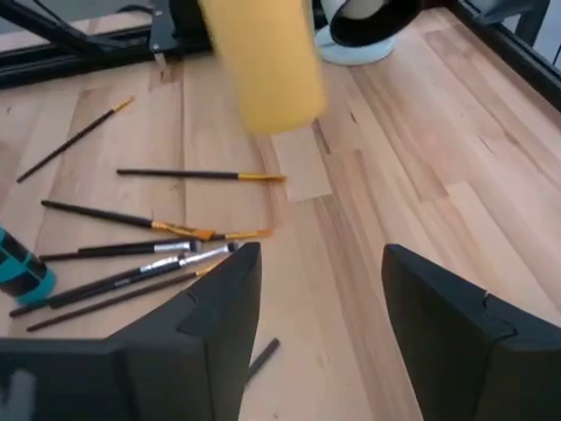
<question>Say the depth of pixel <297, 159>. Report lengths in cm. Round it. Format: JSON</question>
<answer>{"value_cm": 38}</answer>
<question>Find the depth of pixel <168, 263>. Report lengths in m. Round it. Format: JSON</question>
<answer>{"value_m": 0.31}</answer>
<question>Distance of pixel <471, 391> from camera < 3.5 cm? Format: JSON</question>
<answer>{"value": false}</answer>
